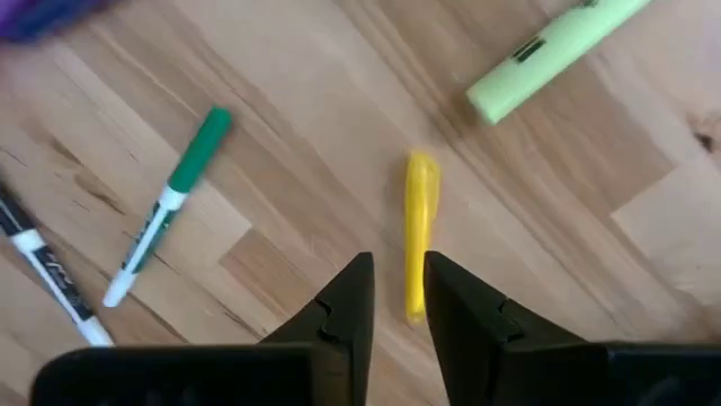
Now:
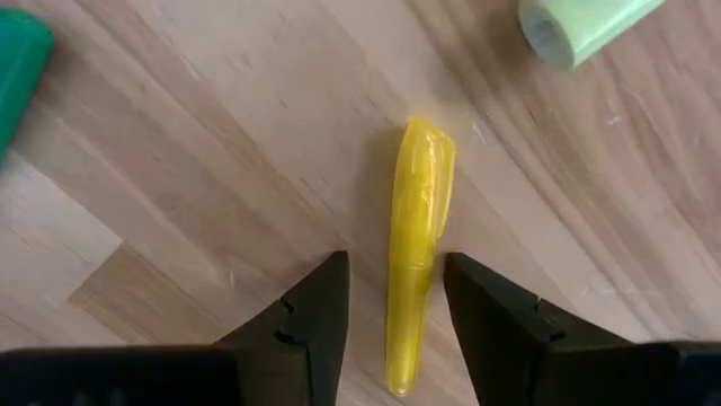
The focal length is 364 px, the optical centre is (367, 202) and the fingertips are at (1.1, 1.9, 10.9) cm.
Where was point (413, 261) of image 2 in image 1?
[419, 234]
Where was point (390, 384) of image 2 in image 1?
[407, 313]
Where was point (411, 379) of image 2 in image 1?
[418, 307]
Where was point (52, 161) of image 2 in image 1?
[219, 181]
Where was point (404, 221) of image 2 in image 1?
[412, 209]
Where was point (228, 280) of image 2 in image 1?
[310, 249]
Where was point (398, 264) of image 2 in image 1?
[410, 236]
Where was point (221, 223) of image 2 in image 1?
[308, 215]
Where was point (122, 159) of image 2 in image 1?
[256, 179]
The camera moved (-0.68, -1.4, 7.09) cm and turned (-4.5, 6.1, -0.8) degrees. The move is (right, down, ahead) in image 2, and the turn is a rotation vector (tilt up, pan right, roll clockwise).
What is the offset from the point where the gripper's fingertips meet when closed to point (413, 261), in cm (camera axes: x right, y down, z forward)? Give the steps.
Match in image 1: (419, 234)
Lens distortion: small
Corrected for the turn = (419, 234) rotated by (4.5, -6.1, 0.8) degrees = (380, 206)
Disparity in y = 206 − 261 = -55 px
Pixels from centre = 206 − 202 = 4 px
Depth = (focal length × move down − pixels from centre × move ahead) / disparity = (364 × (-1.4) − 4 × 7.09) / (-55) = (-509.6 − 28.36) / (-55) = -537.96 / (-55) = 9.8 cm
Right of the camera = (x − centre x) × depth / focal length = (413 − 367) × 9.8 / 364 = 1.2 cm
Down from the camera = (y − centre y) × depth / focal length = (261 − 202) × 9.8 / 364 = 1.6 cm
From the fingertips = (right, down, depth) − fingertips = (1.2, 1.6, 9.8) − (1.1, 1.9, 10.9) = (0.1, -0.3, -1.1) cm
Is that point where the fingertips would close? yes
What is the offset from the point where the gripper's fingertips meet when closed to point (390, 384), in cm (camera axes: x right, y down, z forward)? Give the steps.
Match in image 1: (407, 313)
Lens distortion: small
Corrected for the turn = (407, 313) rotated by (4.5, -6.1, 0.8) degrees = (366, 282)
Disparity in y = 282 − 384 = -102 px
Pixels from centre = 282 − 202 = 80 px
Depth = (focal length × move down − pixels from centre × move ahead) / disparity = (364 × (-1.4) − 80 × 7.09) / (-102) = (-509.6 − 567.2) / (-102) = -1076.8 / (-102) = 10.6 cm
Right of the camera = (x − centre x) × depth / focal length = (390 − 367) × 10.6 / 364 = 0.7 cm
Down from the camera = (y − centre y) × depth / focal length = (384 − 202) × 10.6 / 364 = 5.3 cm
From the fingertips = (right, down, depth) − fingertips = (0.7, 5.3, 10.6) − (1.1, 1.9, 10.9) = (-0.4, 3.4, -0.3) cm
Is that point where the fingertips would close? no
